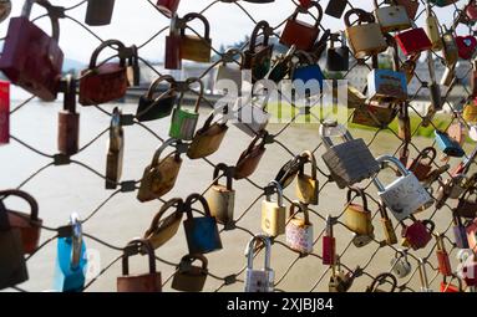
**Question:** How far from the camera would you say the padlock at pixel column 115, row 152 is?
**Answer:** approx. 60.2 cm

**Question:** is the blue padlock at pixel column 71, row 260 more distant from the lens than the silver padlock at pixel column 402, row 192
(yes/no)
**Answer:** no

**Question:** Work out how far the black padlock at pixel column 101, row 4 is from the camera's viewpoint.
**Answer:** approx. 62.3 cm

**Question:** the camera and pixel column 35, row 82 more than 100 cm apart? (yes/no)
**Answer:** no

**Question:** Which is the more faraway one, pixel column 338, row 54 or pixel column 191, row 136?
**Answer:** pixel column 338, row 54

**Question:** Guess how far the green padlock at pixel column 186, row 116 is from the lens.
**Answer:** approx. 64.6 cm

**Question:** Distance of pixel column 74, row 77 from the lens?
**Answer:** approx. 57.8 cm

